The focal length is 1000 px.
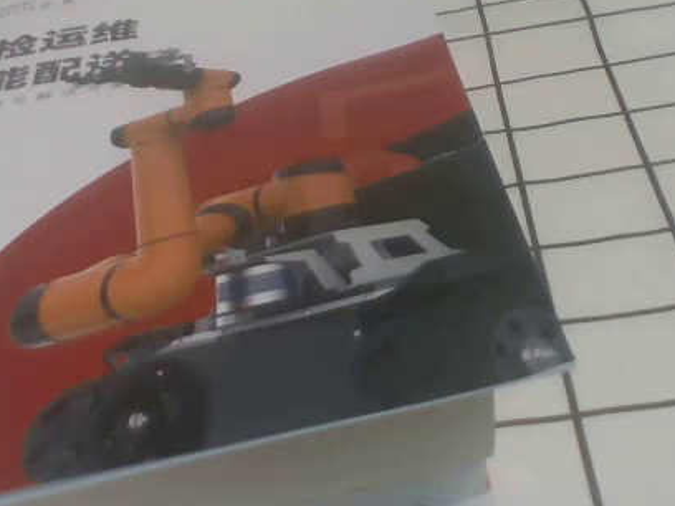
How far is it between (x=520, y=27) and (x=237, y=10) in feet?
0.487

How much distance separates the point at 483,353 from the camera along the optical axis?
232mm

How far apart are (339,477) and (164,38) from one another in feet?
0.706

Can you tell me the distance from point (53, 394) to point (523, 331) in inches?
4.56

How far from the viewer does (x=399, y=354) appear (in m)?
0.237

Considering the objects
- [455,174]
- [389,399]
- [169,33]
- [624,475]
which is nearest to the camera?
[389,399]

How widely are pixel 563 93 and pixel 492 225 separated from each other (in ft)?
0.587

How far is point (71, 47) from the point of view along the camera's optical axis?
16.00 inches

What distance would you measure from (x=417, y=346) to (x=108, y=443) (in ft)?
0.246

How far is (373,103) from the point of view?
0.334 metres

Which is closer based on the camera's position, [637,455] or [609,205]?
[637,455]

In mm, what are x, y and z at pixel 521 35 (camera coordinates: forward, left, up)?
(476, -87, 103)

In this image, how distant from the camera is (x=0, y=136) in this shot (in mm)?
360

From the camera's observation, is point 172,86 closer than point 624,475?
No

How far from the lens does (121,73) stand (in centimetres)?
38.2

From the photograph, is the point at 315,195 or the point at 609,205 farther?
the point at 609,205

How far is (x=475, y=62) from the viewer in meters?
0.465

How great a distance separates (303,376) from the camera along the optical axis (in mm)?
237

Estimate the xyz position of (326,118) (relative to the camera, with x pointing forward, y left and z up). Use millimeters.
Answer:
(332, 3, 45)

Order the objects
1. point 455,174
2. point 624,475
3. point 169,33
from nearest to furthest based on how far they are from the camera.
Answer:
point 624,475 < point 455,174 < point 169,33

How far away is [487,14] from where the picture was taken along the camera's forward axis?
0.499 metres

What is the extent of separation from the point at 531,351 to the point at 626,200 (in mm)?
154

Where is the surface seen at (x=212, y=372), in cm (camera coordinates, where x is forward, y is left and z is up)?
(24.5, 3.0, -2.9)
